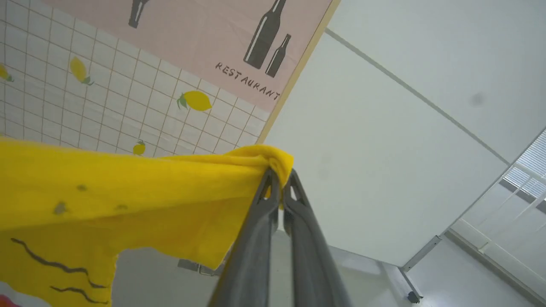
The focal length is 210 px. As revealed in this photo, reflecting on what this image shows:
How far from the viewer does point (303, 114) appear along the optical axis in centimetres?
77.1

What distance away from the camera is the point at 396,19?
2.141 ft

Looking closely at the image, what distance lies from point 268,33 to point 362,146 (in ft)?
1.885

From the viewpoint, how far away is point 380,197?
97.7cm

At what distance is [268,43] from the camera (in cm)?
50.6

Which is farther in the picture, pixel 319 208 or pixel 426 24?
pixel 319 208

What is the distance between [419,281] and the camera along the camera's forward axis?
123.1 cm

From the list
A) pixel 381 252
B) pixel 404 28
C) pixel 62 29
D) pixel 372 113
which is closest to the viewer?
pixel 62 29

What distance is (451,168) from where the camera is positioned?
0.947 metres

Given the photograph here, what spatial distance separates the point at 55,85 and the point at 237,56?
0.458m

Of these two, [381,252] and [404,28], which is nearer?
[404,28]

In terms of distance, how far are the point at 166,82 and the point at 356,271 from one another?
1.273m

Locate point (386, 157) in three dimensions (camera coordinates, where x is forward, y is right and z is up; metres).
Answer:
(0.886, 0.480, -0.016)

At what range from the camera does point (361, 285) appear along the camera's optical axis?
1075mm

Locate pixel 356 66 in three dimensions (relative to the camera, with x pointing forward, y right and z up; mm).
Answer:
(714, 286, 298)

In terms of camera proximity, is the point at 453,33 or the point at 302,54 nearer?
the point at 302,54

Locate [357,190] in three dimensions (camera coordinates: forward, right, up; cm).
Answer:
(94.6, 38.0, -16.9)

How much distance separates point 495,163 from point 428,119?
1.648 ft

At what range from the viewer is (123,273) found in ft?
2.177

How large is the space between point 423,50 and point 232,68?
0.658 metres

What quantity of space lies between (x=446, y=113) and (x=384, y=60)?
1.188 feet

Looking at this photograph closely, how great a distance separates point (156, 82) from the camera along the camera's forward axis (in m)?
0.518

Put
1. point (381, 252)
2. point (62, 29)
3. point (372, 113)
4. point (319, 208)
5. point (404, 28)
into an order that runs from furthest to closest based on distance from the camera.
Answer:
point (381, 252) > point (319, 208) > point (372, 113) > point (404, 28) > point (62, 29)
